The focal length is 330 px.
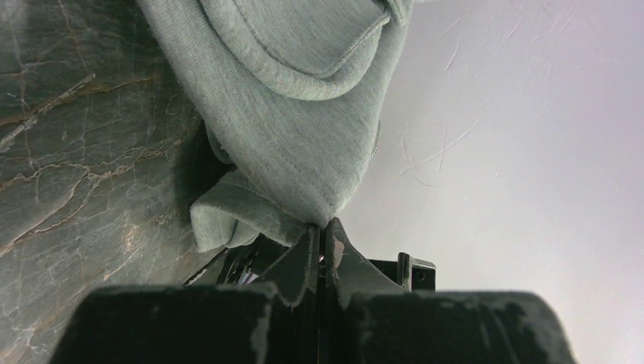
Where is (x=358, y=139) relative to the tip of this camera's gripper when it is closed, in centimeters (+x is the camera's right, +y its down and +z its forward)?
(1.8, -4.1, 1.7)

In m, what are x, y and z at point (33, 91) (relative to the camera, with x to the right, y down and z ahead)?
(-0.079, -0.025, 0.088)

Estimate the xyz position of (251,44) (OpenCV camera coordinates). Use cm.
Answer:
(-3.1, -5.8, 13.6)

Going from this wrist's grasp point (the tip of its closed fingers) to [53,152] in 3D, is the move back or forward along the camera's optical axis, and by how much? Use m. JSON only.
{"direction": "back", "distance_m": 0.047}

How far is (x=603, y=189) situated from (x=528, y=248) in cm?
18.1

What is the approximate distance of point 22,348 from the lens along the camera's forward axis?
13.2cm

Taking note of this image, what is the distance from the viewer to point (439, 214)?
72.4 centimetres

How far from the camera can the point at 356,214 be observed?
2.509 ft

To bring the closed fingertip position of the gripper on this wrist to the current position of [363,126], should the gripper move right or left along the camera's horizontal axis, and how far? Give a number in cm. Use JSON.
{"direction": "right", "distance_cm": 2.1}

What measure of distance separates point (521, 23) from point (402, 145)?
31.7 cm

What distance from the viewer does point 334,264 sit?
90 millimetres

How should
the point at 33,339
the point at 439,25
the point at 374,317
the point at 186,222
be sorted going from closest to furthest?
1. the point at 374,317
2. the point at 33,339
3. the point at 186,222
4. the point at 439,25

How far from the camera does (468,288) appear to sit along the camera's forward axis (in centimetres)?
74.1

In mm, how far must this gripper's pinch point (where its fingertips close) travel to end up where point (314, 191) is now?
17

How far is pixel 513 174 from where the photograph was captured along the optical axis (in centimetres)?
67.4

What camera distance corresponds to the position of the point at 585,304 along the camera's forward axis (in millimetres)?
694

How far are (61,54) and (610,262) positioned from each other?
895 mm

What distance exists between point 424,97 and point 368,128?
55.6cm

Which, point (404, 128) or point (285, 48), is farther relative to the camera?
point (404, 128)

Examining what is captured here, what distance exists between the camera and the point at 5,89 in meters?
0.082

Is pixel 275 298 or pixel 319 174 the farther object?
pixel 319 174

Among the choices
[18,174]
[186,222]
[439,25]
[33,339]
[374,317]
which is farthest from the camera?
[439,25]

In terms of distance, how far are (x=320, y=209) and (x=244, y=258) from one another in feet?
1.037

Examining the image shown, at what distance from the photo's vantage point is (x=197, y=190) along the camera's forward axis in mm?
217

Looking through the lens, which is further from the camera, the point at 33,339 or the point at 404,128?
the point at 404,128

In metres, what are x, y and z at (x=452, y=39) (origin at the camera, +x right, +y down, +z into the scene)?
(0.247, -0.284, 0.644)

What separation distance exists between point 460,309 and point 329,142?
129 millimetres
